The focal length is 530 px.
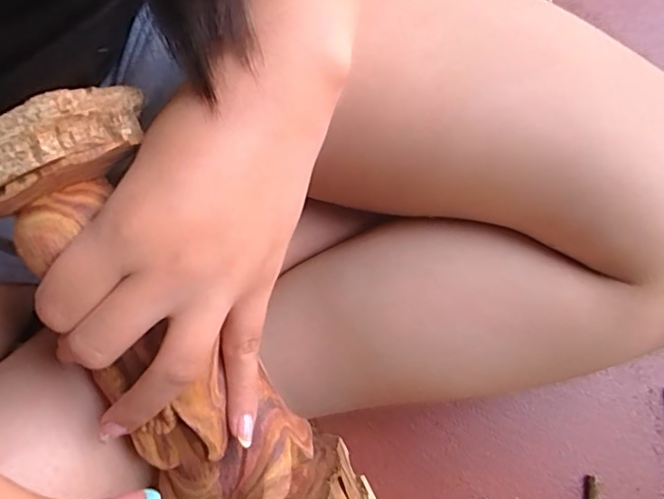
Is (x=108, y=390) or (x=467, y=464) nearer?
(x=108, y=390)

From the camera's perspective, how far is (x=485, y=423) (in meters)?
0.361

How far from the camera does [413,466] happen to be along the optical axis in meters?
0.349

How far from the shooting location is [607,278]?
0.255 meters

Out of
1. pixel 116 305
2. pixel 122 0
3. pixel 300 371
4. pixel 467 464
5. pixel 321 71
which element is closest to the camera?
pixel 116 305

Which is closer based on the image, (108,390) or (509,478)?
(108,390)

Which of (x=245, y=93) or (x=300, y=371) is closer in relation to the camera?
(x=245, y=93)

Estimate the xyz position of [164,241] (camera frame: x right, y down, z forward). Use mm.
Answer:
(-58, -3, 180)

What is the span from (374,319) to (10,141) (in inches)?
6.90

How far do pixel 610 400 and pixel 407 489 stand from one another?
158 millimetres

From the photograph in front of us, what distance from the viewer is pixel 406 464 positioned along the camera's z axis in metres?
0.349

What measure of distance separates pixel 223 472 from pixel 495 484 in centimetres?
21.2

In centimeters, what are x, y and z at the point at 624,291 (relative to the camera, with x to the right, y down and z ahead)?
(13.7, 2.0, 25.2)

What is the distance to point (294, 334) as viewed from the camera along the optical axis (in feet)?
0.925

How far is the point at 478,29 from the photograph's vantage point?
0.277 meters

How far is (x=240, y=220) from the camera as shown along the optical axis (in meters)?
0.195

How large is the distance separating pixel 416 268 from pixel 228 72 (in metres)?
0.129

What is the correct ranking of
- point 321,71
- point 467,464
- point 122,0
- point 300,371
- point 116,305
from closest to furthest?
1. point 116,305
2. point 321,71
3. point 122,0
4. point 300,371
5. point 467,464

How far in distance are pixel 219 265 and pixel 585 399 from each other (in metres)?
0.301

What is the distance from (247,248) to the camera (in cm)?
19.9

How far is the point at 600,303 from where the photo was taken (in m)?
0.253

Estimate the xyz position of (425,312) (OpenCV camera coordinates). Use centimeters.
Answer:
(4.6, 3.1, 26.0)

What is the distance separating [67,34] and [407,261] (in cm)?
19.0
